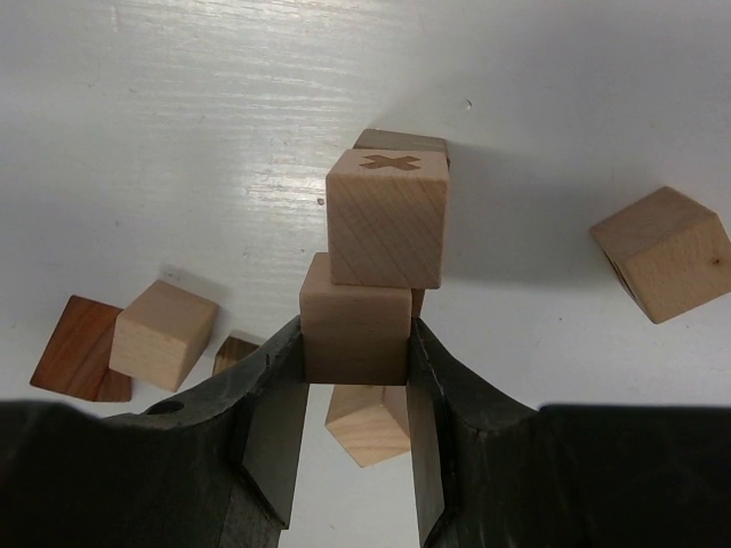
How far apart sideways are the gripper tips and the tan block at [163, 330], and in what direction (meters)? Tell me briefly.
From here, 0.078 m to the left.
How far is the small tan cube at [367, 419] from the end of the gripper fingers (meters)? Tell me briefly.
I estimate 0.055 m.
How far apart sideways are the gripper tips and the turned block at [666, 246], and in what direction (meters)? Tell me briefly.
Probably 0.096 m to the right.
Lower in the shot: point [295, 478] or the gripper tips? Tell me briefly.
Point [295, 478] is lower in the shot.
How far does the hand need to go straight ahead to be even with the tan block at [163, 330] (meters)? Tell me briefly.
0.013 m ahead.
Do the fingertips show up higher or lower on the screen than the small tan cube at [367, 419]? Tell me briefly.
In the image, the fingertips appear higher than the small tan cube at [367, 419].
